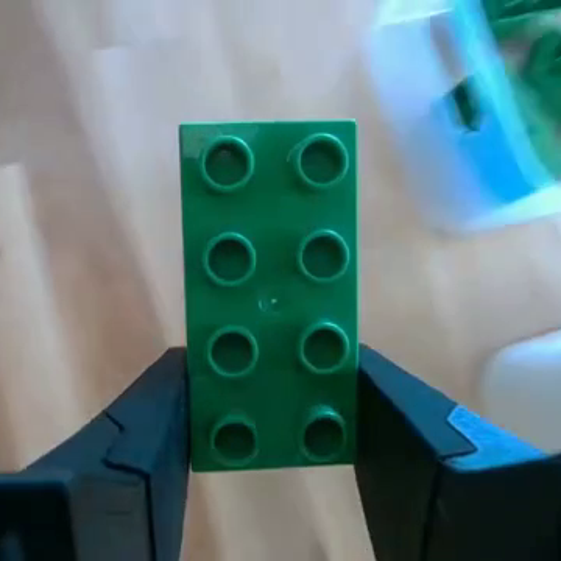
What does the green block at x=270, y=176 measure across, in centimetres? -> 3.0 centimetres.
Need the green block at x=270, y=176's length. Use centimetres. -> 6.0 centimetres.
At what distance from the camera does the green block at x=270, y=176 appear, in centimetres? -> 8.7 centimetres.
